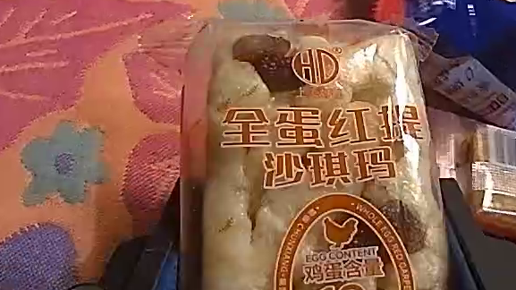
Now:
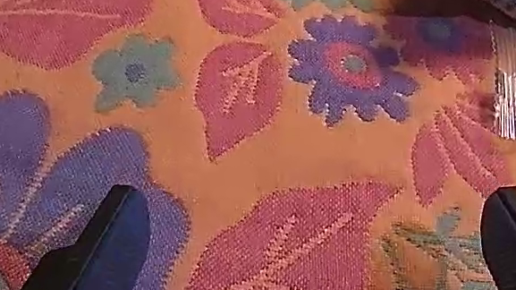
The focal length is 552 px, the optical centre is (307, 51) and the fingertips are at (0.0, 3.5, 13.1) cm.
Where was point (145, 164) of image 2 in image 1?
[73, 263]
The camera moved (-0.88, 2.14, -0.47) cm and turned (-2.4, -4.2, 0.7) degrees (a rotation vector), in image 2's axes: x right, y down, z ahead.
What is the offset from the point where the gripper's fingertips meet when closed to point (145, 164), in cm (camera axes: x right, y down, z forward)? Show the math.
Same point in image 1: (73, 263)
Lens distortion: too large to triangulate
Depth ≈ 14.1 cm
Right of the camera ≈ -4.3 cm
Down from the camera ≈ 3.0 cm
From the fingertips = (right, down, depth) - fingertips = (-4.3, 3.0, 14.1) - (0.0, 3.5, 13.1) = (-4.3, -0.5, 1.0) cm
If I closed now, would that point be between the fingertips? maybe
